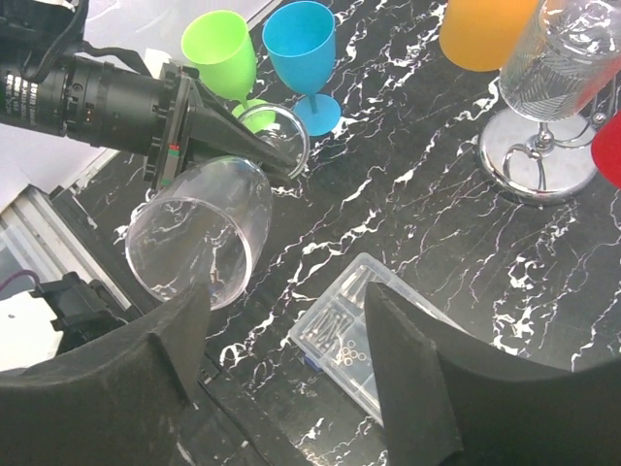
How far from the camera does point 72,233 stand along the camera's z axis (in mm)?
630

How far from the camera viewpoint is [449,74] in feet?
2.06

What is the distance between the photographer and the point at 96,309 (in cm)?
44.8

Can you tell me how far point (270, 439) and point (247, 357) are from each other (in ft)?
0.32

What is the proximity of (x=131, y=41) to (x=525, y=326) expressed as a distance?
682 millimetres

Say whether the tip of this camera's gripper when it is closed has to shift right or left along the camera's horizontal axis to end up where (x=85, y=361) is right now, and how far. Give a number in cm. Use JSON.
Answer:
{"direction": "left", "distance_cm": 3.3}

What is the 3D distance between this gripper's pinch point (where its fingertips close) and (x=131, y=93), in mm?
199

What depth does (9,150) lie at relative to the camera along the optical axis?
0.60 metres

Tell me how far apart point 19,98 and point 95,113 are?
0.143ft

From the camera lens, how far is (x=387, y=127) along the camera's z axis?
1.999ft

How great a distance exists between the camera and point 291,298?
0.54 meters

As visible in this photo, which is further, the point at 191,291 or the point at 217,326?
the point at 217,326

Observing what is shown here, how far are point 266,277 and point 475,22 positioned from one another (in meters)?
0.36

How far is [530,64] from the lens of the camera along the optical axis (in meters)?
0.29

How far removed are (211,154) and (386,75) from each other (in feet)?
1.44

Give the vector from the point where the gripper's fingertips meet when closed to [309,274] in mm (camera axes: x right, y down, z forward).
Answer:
(6, 33, 398)

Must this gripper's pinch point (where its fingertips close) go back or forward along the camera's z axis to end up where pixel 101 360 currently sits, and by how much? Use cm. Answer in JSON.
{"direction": "back", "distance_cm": 7.2}

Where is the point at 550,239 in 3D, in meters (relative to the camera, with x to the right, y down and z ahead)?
(0.289, 0.008, 0.518)

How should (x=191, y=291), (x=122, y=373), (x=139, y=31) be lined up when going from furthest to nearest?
(x=139, y=31) > (x=191, y=291) > (x=122, y=373)

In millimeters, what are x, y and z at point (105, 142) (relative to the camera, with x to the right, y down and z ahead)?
(-142, -63, 284)

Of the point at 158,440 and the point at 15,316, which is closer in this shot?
the point at 158,440

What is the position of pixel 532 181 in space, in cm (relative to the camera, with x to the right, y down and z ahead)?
(27.3, -6.4, 53.0)

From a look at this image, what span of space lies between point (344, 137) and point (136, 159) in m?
0.33

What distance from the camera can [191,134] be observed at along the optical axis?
276 millimetres

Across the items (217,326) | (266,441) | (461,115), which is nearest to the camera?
(266,441)

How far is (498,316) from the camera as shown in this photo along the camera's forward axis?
1.622ft

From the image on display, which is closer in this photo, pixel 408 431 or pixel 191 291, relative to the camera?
pixel 408 431
